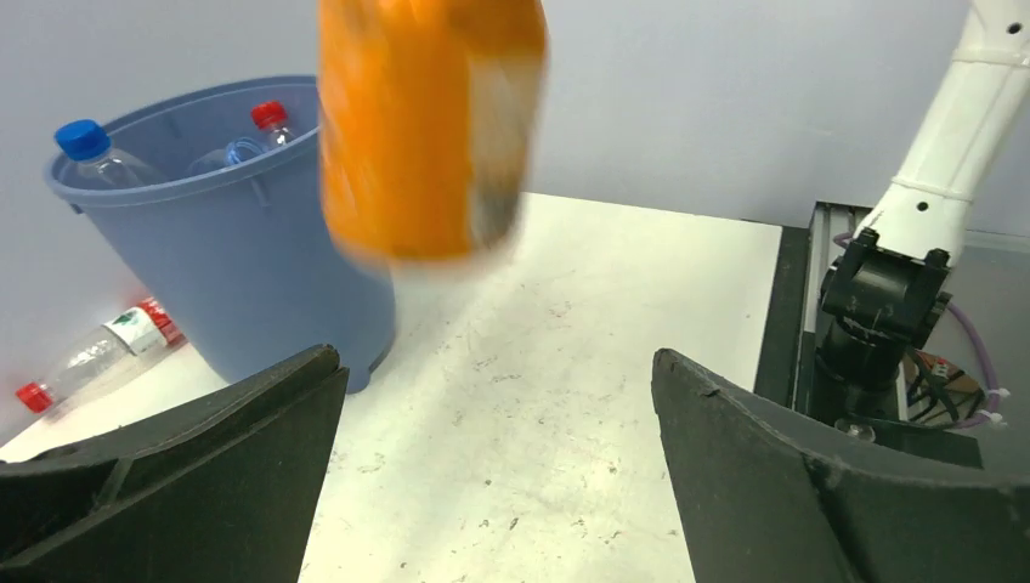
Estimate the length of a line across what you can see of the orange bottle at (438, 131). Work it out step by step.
True size ≈ 5.9 cm
Edges: (321, 131), (531, 131)
Size in the image = 531 - 321 = 210 px
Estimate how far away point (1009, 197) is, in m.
0.607
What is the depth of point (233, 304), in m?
0.429
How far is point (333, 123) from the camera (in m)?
0.141
